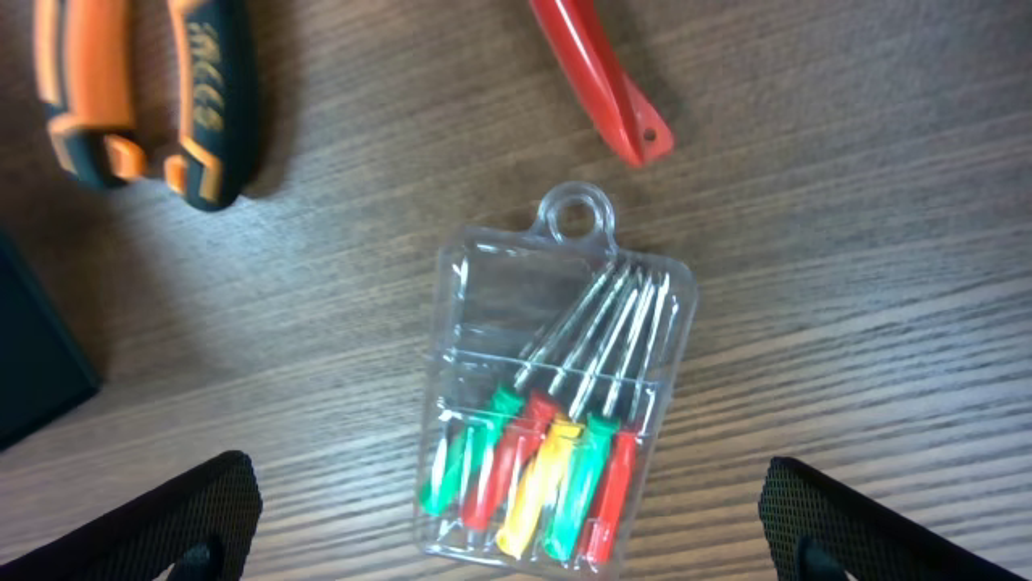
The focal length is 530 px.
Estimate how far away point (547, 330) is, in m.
0.165
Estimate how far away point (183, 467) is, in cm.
20.1
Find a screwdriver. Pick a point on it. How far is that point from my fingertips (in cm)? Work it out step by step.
Where the fingertips would meet: pixel (509, 481), depth ~ 9.5 cm
Screwdriver: pixel (524, 433), depth ~ 16.3 cm
Forward = object depth - fingertip depth = 16.3 - 9.5 = 6.8 cm
Right of the fingertips ~ 0.5 cm
Down from the fingertips ~ 1.0 cm
Straight-line distance = sqrt(forward**2 + right**2 + down**2) = sqrt(6.8**2 + 0.5**2 + 1.0**2) = 6.9 cm
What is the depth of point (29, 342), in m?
0.176
